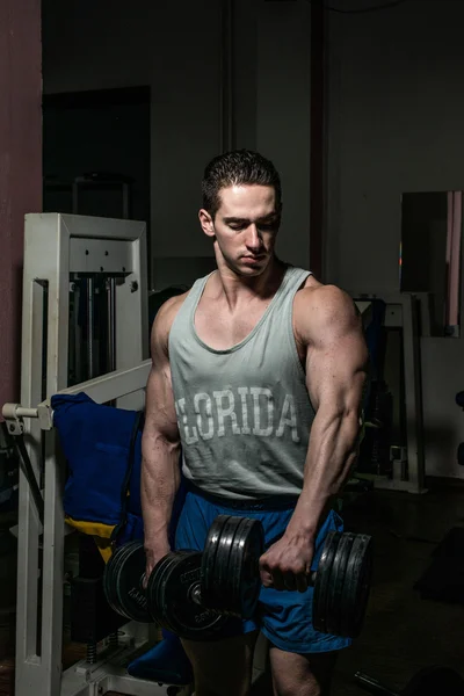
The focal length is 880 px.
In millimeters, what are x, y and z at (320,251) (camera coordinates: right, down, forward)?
(517, -565, 5148)

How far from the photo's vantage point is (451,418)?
4992mm

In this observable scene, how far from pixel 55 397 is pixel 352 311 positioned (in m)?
0.76

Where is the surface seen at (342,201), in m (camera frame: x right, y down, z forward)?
(0.65, -0.87, 5.21)

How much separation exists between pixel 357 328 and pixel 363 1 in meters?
3.85

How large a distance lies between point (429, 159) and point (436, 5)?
839mm

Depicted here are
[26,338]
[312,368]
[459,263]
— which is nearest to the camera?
[312,368]

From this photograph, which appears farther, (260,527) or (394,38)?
(394,38)

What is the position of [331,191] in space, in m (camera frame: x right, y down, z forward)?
(0.59, -0.92, 5.22)

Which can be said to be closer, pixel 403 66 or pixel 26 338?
pixel 26 338

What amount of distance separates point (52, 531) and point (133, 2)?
412 centimetres

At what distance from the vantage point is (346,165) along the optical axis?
5.18 m

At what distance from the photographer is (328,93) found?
17.0ft

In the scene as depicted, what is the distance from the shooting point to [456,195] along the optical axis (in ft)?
15.8

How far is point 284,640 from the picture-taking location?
5.86ft

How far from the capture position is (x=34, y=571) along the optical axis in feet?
7.72

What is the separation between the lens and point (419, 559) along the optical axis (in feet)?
12.4

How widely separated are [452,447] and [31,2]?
11.4 ft

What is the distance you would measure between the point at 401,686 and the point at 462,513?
192cm

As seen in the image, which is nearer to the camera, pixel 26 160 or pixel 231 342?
pixel 231 342

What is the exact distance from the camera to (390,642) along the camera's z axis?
296cm

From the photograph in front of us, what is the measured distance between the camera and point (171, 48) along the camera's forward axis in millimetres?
5348

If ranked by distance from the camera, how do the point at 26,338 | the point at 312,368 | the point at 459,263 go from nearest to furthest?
the point at 312,368
the point at 26,338
the point at 459,263
